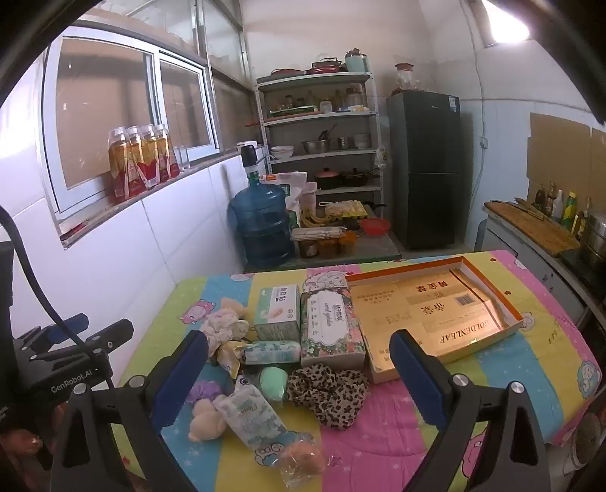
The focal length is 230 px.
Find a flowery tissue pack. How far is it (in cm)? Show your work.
Location: (330, 326)
Edges: (301, 328), (360, 328)
Size in pixels = 360 - 301 = 59 px
Real size ≈ 8.5 cm
Distance from the camera = focal length × real size / size in pixels = 230 × 8.5 / 59 = 33.1 cm
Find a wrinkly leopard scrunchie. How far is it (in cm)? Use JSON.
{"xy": [328, 390], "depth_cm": 27.0}
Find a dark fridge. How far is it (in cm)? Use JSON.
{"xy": [424, 167], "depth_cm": 166.6}
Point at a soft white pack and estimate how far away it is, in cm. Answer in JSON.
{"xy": [252, 418], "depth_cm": 22.9}
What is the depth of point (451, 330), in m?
0.325
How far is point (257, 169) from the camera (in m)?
1.023
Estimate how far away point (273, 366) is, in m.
0.303
